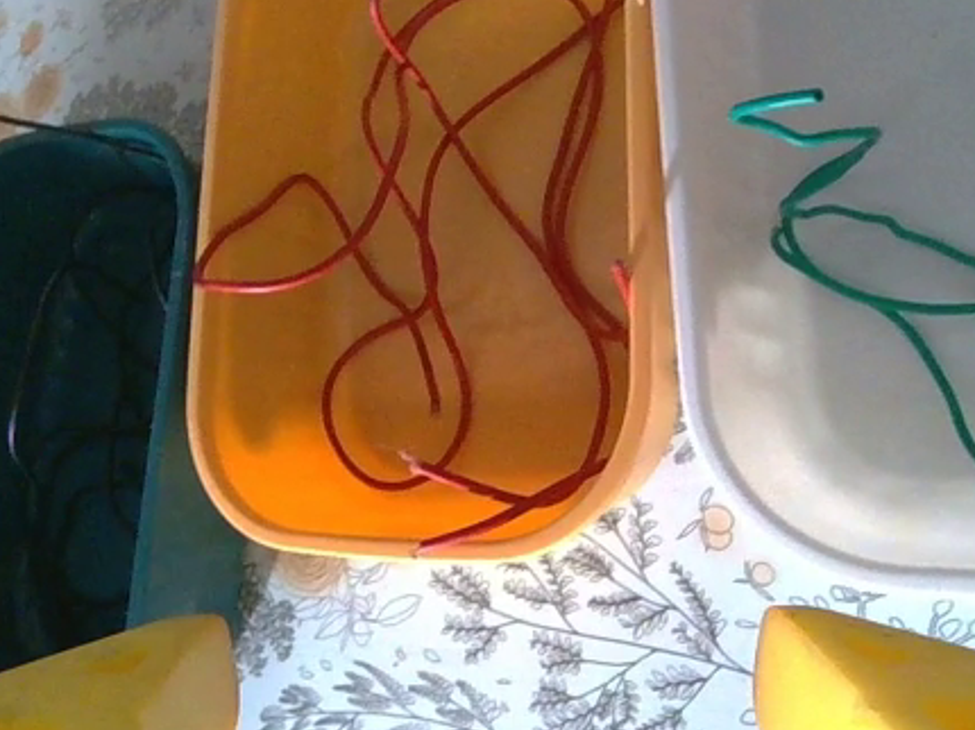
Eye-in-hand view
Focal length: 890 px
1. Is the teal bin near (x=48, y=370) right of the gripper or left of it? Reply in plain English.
To line up with the teal bin near (x=48, y=370), the gripper must shift left.
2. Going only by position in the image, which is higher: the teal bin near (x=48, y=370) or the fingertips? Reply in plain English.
In the image, the teal bin near (x=48, y=370) appears higher than the fingertips.
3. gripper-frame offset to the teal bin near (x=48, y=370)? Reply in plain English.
Using the gripper's own axes, the move from the fingertips to the teal bin near (x=48, y=370) is 21.1 cm to the left, 13.2 cm down and 31.0 cm forward.
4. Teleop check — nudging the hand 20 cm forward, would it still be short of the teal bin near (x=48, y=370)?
Yes.
